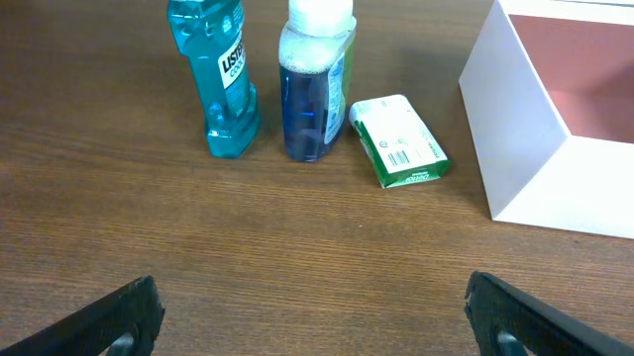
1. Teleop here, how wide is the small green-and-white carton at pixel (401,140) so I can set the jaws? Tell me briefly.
About 58 mm, judging by the image.
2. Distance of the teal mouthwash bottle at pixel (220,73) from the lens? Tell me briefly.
Looks like 217 mm.
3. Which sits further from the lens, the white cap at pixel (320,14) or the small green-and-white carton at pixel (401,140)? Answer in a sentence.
The small green-and-white carton lies farther out.
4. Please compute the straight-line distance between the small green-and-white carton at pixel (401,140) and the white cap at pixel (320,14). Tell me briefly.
Estimated: 119 mm.
